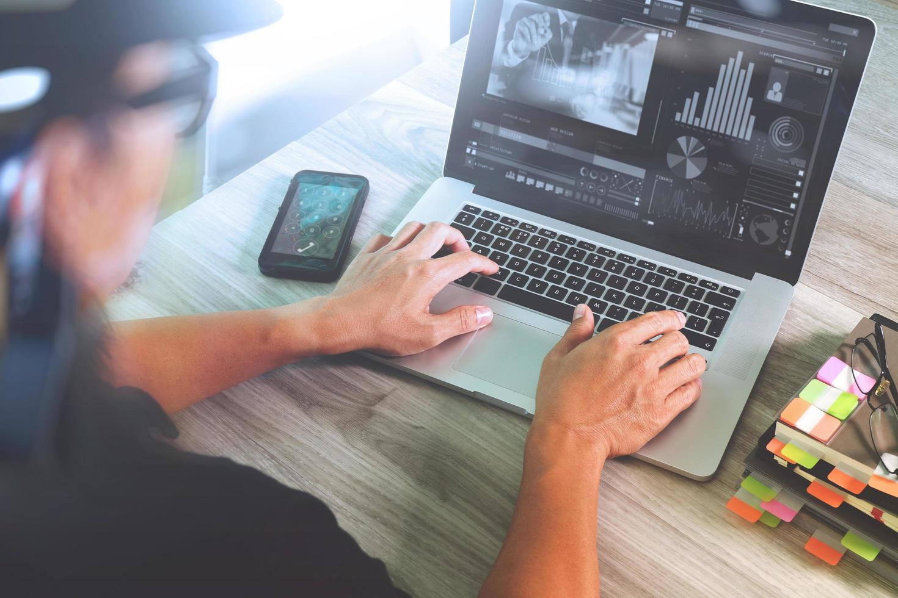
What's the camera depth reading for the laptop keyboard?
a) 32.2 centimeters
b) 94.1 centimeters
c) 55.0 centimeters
b)

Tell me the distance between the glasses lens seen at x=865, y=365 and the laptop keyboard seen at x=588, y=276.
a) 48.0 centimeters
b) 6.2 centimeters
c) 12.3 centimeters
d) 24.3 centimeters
d)

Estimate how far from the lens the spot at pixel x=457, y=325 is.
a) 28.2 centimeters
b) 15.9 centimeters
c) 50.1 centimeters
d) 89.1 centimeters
d)

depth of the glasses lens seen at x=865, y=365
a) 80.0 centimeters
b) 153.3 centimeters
a)

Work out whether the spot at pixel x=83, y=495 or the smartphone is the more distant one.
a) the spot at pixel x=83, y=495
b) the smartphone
b)

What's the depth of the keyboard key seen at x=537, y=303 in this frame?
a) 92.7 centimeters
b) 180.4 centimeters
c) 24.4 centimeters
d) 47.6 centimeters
a)

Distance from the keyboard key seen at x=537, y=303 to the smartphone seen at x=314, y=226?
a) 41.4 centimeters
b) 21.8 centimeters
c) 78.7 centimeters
b)

